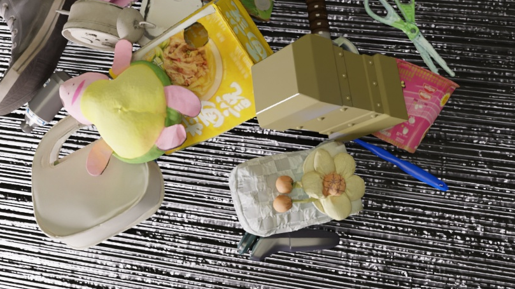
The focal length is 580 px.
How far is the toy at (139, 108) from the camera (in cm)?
80.5
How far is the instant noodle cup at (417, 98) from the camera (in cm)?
79.8
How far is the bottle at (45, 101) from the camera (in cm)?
90.8
